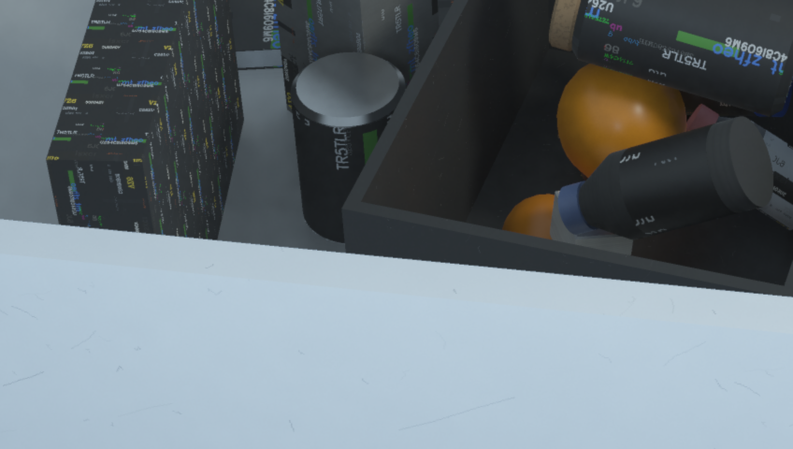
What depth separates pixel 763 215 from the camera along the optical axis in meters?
1.58

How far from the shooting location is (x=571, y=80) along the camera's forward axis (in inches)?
59.60

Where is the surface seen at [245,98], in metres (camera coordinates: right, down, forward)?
(-0.107, -0.089, 1.699)

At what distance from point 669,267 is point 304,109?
312 millimetres

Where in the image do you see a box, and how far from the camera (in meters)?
(150,120), 1.376 meters

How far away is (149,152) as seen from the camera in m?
1.37

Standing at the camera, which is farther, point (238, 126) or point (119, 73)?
point (238, 126)

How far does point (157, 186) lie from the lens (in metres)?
1.39

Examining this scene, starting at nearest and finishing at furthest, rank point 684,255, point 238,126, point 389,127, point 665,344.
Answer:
point 665,344 < point 389,127 < point 684,255 < point 238,126

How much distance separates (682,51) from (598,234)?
0.394ft

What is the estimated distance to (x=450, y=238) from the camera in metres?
1.34

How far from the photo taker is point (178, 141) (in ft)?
4.76

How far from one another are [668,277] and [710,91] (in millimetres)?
188

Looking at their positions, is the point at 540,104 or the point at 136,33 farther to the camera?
the point at 540,104

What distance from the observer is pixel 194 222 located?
151.1cm

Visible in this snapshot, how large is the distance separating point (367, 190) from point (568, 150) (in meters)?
0.19

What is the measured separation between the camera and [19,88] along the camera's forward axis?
172.1cm

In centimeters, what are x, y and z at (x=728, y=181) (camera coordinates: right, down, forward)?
(18.8, -2.4, 135.3)
